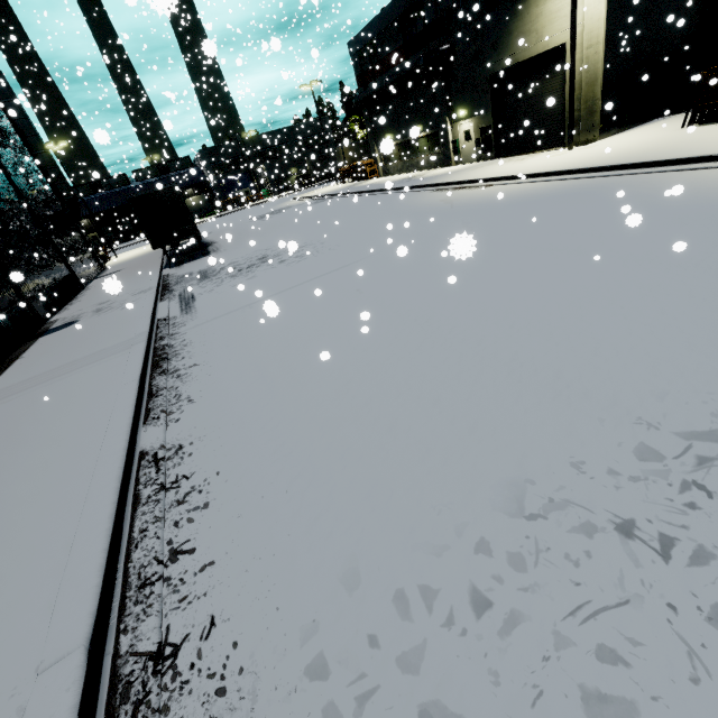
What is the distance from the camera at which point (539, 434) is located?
3.52 metres

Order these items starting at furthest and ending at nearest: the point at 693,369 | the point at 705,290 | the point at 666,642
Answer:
the point at 705,290
the point at 693,369
the point at 666,642

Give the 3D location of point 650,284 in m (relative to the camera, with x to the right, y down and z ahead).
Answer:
(4.39, -1.12, 5.41)

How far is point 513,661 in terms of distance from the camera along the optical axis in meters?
2.14

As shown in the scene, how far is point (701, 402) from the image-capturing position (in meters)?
3.35

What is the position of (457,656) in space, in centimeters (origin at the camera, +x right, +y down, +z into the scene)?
(61, 185, 223)

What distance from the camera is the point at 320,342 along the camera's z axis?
22.0ft

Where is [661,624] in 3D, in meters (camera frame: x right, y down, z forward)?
(1.78, 1.56, 2.11)

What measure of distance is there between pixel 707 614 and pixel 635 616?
38 cm

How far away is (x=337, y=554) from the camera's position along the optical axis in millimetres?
3008

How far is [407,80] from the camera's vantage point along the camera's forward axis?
26.0 meters

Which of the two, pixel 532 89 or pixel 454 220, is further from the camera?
pixel 532 89

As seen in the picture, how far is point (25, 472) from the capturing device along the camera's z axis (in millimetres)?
4945

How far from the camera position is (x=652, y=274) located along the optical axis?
222 inches

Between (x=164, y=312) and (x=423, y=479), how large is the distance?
1108 cm

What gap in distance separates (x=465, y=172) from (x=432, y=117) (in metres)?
9.35

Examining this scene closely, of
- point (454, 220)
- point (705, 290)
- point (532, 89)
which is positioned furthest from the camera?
point (532, 89)

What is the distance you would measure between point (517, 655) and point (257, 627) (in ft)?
5.93

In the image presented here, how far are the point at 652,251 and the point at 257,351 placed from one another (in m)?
7.44

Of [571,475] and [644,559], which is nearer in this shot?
[644,559]

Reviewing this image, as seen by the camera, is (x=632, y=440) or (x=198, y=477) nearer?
(x=632, y=440)

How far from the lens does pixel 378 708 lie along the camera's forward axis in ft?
6.96

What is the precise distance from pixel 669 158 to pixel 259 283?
13.1 meters
